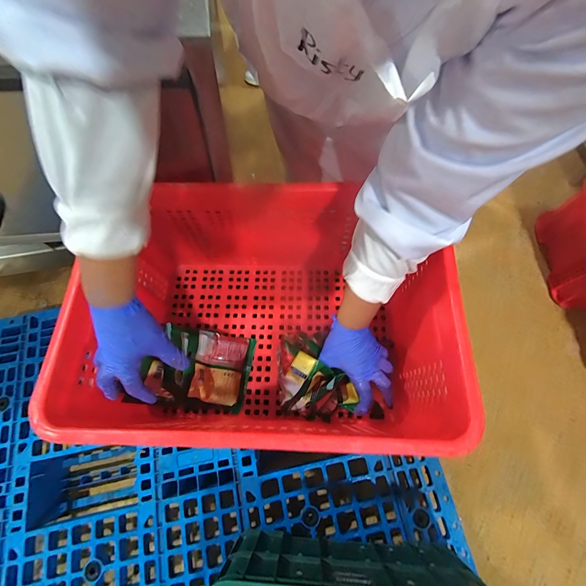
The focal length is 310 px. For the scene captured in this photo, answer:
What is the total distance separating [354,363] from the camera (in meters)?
0.471

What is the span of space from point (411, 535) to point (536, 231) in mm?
1112

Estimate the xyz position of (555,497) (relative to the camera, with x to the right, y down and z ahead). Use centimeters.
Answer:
(71.7, 56.0, 84.0)

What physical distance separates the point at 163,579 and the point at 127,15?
38.86 inches

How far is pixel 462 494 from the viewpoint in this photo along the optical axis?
0.845m

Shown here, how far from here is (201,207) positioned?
0.494m

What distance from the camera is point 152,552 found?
721 mm

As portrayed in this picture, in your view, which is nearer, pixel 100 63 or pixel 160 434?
pixel 100 63

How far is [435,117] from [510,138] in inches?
2.16

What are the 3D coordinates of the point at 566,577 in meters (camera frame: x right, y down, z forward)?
(0.699, 0.725, 0.785)

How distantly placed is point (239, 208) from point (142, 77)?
0.831ft

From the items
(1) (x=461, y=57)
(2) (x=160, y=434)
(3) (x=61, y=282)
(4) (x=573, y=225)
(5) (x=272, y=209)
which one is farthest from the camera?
(3) (x=61, y=282)

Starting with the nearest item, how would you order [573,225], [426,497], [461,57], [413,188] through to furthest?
[461,57], [413,188], [426,497], [573,225]

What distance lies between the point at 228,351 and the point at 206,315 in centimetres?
10.7

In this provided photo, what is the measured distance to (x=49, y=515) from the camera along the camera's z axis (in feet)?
2.753

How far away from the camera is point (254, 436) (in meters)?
0.340

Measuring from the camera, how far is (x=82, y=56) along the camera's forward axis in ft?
0.702

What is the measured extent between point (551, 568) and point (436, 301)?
3.020 ft

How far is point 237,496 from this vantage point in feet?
2.470

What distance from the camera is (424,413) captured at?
1.484 feet

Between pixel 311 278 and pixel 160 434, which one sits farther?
pixel 311 278

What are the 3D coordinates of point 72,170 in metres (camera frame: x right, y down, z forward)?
(-0.181, -0.101, 0.252)
